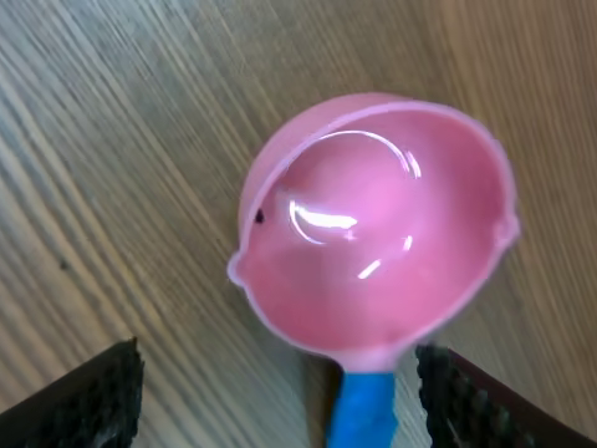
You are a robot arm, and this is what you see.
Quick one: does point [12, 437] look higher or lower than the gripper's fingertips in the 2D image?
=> lower
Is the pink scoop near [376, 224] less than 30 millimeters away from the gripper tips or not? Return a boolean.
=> false
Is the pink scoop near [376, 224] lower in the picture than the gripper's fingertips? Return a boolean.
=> false
